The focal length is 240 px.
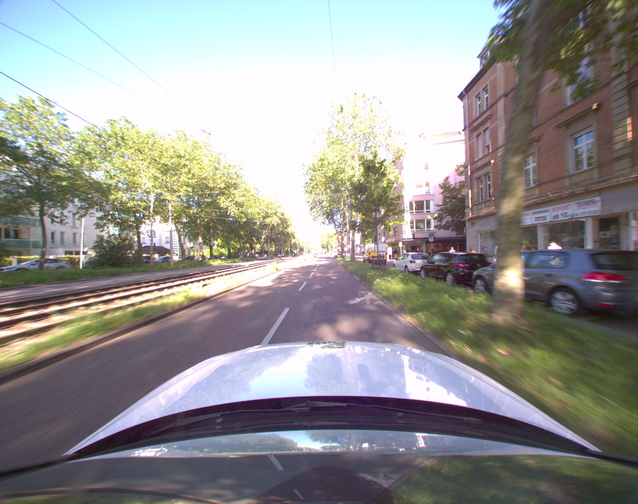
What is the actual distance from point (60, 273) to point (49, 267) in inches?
253

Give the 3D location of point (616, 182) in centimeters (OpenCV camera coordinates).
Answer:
(1268, -291, 1032)

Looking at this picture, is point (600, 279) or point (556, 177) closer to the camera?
point (600, 279)

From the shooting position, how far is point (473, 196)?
20891 millimetres

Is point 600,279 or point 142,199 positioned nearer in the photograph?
point 600,279

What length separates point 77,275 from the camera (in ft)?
60.2

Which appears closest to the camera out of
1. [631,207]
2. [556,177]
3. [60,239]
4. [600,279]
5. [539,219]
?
[600,279]

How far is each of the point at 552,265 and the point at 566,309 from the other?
38.4 inches

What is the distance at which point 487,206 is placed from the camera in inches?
750

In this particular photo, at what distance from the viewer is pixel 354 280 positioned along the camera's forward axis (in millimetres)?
12732

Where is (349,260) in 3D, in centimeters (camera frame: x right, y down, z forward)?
(320, 116, 2898)

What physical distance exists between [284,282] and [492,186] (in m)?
17.5

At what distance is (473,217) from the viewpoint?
2067cm

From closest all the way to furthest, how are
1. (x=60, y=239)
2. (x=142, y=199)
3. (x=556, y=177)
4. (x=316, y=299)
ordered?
(x=316, y=299) < (x=556, y=177) < (x=142, y=199) < (x=60, y=239)

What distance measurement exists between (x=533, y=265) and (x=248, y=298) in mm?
8078

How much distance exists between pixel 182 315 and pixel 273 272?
11664mm

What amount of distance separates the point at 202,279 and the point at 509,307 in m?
14.8

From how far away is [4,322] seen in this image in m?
6.26

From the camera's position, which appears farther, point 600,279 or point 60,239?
point 60,239

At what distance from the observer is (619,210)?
415 inches

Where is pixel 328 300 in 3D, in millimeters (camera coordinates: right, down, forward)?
(153, 1532, 7380)

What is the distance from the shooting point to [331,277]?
13957 mm

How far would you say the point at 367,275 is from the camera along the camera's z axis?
35.8 feet
